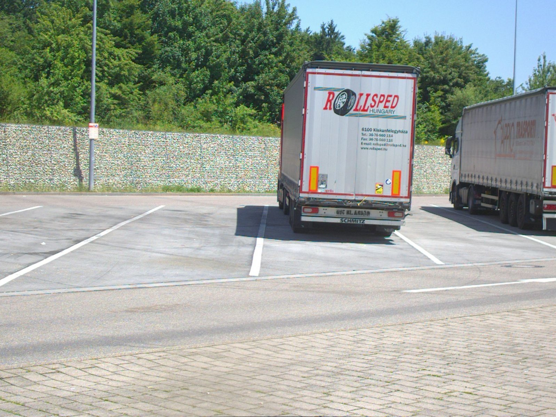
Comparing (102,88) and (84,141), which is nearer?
(84,141)

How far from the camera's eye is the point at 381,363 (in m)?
9.19

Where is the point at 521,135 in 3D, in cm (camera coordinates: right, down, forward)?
(747, -224, 3649)

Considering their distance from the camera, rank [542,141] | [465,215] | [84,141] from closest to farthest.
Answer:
[542,141]
[465,215]
[84,141]

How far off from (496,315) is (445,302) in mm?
2568

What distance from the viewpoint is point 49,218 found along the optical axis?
101ft

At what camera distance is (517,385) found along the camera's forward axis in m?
8.40

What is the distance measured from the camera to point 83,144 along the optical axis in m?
48.4

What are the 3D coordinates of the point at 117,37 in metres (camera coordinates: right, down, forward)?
(-7.12, -7.55, 52.82)

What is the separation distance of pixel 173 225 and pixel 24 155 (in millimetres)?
18318

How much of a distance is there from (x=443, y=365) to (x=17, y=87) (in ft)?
135

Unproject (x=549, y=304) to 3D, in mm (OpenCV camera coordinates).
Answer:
(3383, 1183, 14821)

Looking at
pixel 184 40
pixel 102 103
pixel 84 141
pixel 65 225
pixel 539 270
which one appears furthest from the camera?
pixel 184 40

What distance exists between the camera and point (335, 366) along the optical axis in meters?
8.99

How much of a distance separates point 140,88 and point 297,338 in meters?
43.2

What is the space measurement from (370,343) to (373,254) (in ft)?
45.2

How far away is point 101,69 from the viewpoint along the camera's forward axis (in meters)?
52.5

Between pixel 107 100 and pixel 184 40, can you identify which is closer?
pixel 107 100

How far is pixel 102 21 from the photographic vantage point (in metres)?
52.2

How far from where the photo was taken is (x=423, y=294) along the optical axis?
16.1 m

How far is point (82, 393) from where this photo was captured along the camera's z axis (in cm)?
771

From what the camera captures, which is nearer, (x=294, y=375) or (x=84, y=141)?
(x=294, y=375)

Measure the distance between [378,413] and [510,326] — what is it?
4465mm
